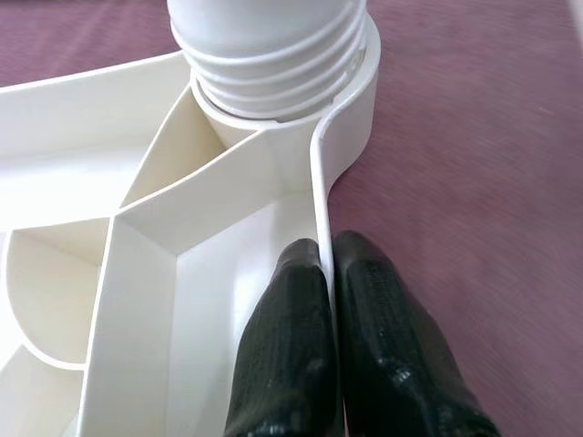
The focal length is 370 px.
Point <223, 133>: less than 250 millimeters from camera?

yes

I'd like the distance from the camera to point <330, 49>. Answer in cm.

10.2 centimeters

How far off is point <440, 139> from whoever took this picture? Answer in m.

0.149 meters

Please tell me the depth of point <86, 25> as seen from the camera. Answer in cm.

24.8 centimeters

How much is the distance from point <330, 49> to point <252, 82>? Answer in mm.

23 millimeters

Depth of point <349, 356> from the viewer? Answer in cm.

6.3 centimeters

